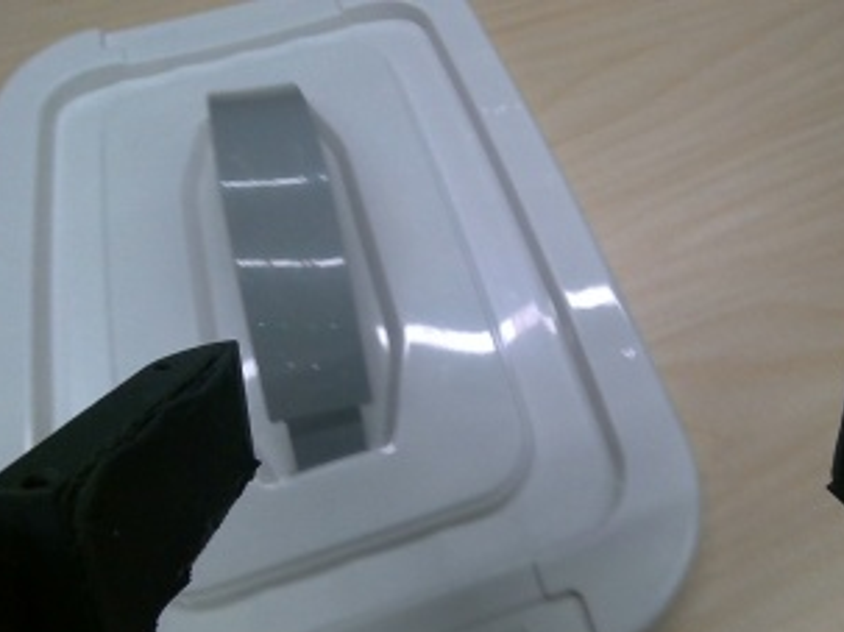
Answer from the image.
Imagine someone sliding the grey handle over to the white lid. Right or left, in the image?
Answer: right
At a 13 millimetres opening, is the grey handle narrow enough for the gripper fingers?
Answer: no
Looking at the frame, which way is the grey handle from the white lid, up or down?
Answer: up
